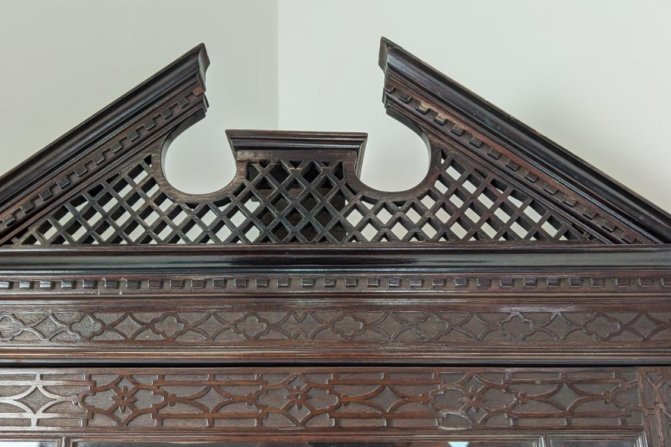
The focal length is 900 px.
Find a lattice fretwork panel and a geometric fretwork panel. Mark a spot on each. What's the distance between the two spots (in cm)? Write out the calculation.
Lattice fretwork panel: pixel (302, 211), depth ≈ 107.9 cm
Geometric fretwork panel: pixel (306, 400), depth ≈ 99.0 cm
Difference across the image ≈ 20.8 cm
Depth difference = 107.9 - 99.0 = 8.9 cm
Total distance = √(difference across the image² + depth difference²) = √(20.8² + 8.9²) = 22.6 cm
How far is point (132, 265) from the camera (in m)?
1.02
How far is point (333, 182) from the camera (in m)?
1.10
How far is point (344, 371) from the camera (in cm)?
100.2
